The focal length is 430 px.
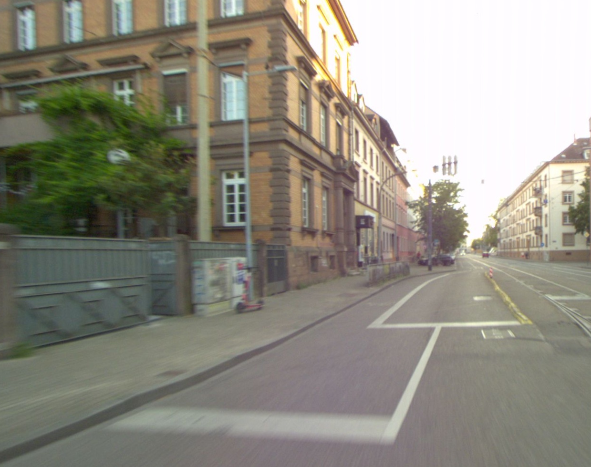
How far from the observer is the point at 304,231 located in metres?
19.6

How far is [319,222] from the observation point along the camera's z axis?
2188cm

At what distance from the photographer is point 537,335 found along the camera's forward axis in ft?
25.7

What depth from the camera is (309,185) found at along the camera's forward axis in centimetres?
2114

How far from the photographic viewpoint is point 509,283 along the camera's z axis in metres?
19.5

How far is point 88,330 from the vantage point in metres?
8.88

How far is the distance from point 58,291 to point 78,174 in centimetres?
860

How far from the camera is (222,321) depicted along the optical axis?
1148cm

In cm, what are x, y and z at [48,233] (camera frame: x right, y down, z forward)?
(-761, 10, 1662)

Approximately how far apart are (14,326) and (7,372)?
2.25 feet

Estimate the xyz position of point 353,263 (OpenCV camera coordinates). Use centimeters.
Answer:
(383, 184, 2679)

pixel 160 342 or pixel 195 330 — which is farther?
pixel 195 330

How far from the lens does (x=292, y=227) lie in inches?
730

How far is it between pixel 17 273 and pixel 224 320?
4634 millimetres

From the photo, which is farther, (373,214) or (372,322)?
(373,214)

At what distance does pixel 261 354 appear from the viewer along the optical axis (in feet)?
26.0

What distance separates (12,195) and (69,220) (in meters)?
9.58

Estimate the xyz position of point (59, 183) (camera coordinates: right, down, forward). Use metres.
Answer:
(-7.33, -1.55, 16.86)

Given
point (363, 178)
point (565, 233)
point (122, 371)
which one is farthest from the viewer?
point (565, 233)

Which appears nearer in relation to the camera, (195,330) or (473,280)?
(195,330)

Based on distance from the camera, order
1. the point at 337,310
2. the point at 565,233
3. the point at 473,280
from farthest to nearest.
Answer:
the point at 565,233
the point at 473,280
the point at 337,310

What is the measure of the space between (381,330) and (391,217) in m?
36.8

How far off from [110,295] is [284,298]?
741 cm
